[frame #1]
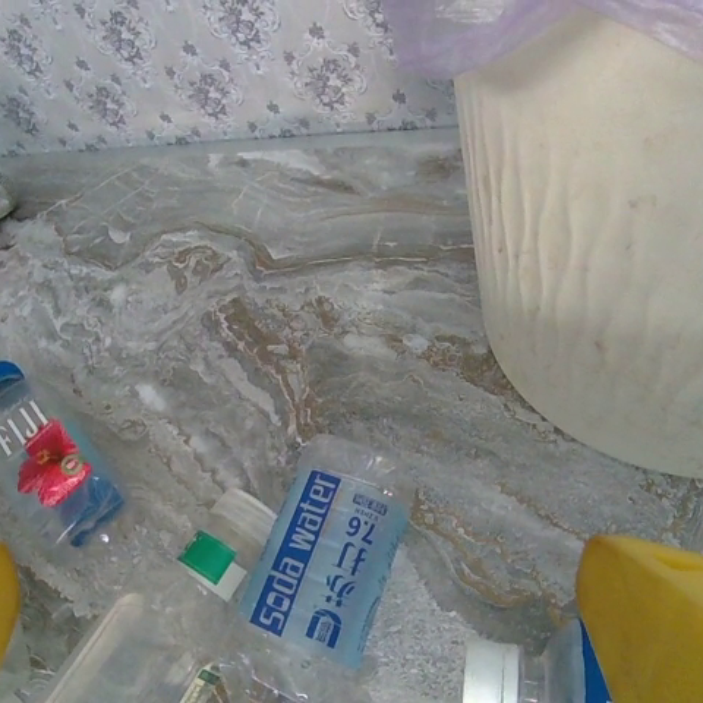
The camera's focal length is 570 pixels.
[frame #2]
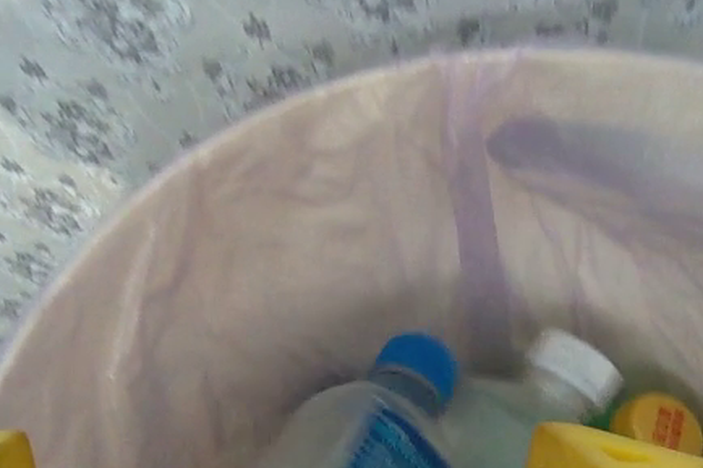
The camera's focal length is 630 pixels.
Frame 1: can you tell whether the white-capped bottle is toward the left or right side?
left
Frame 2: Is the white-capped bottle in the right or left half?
right
